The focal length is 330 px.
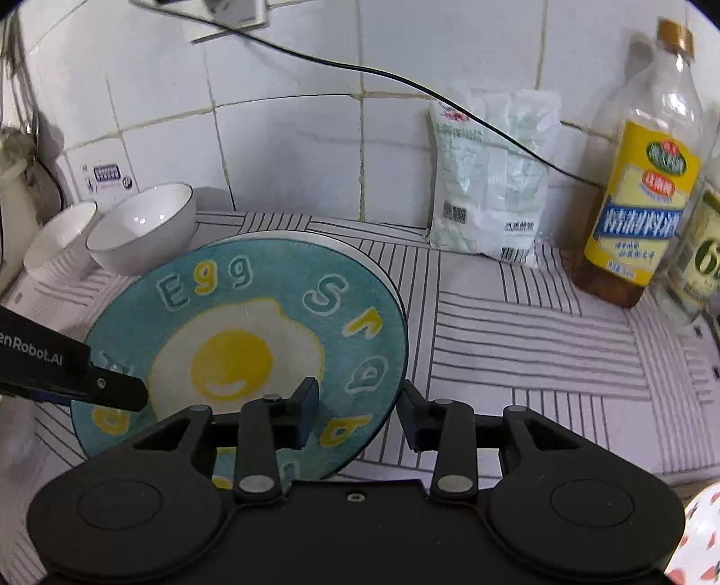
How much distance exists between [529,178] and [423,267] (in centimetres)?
11.6

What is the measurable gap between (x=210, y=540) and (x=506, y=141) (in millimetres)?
273

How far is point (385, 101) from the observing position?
9.64 inches

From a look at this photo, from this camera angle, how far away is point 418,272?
27.2 centimetres

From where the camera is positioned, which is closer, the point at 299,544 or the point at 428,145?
the point at 299,544

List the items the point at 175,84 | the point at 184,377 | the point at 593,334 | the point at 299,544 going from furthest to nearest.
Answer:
1. the point at 175,84
2. the point at 593,334
3. the point at 184,377
4. the point at 299,544

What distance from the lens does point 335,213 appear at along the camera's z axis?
1.110 feet

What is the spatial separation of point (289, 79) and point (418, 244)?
195mm

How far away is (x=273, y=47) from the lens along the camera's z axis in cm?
21.7

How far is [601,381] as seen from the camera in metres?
0.189

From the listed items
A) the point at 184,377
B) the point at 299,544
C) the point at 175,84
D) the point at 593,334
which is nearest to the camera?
the point at 299,544

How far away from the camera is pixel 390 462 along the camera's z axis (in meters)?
0.165

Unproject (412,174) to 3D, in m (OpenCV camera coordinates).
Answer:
(0.055, -0.126, 0.291)

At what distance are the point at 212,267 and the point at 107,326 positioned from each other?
0.081 meters

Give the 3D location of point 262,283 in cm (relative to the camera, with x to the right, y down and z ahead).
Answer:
(-5.8, -1.7, 20.8)

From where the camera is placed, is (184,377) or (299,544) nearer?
(299,544)

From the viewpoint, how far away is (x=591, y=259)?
0.766 ft

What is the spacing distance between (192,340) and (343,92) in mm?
233

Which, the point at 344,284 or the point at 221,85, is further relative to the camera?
the point at 221,85

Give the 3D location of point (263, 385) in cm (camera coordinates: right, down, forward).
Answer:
(-4.9, 4.0, 17.2)

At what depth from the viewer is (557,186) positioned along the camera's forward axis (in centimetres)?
25.8

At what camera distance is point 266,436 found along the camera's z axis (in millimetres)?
75

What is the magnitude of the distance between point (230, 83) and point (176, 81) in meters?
0.068
